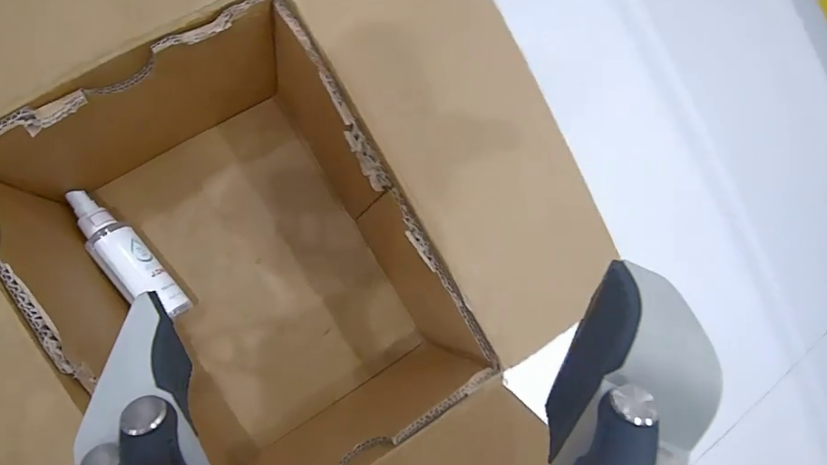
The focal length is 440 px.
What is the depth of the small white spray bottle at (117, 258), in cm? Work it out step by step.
True size: about 3.6 cm
Endpoints: (103, 270), (141, 240)
Apparent size = sqrt((141 - 103)^2 + (270 - 240)^2) = 48 px
Depth = focal length * true size / apparent size = 440 * 3.6 / 48 = 33.0 cm
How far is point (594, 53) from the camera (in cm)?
127.1
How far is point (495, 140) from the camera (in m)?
0.31
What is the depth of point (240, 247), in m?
0.41
